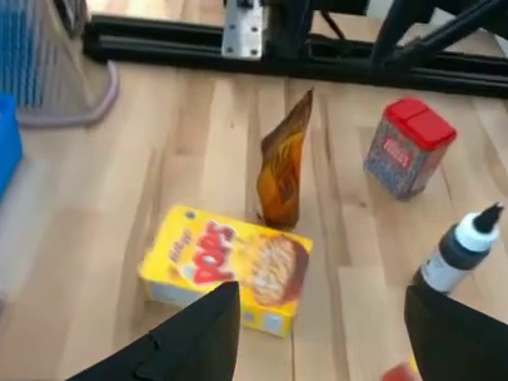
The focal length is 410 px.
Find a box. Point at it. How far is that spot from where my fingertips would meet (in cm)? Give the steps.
Where the fingertips would meet: at (325, 300), depth ≈ 11.0 cm
Box: at (213, 250), depth ≈ 32.1 cm
Ahead = object depth - fingertip depth = 32.1 - 11.0 = 21.1 cm
Right of the fingertips ≈ -6.9 cm
Down from the fingertips ≈ -0.3 cm
Total distance = √(ahead² + right² + down²) = √(21.1² + (-6.9)² + (-0.3)²) = 22.2 cm
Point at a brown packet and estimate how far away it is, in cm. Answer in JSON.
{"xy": [277, 181], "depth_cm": 34.4}
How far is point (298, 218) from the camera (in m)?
0.40
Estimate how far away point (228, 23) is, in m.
0.54
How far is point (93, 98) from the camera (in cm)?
43.7
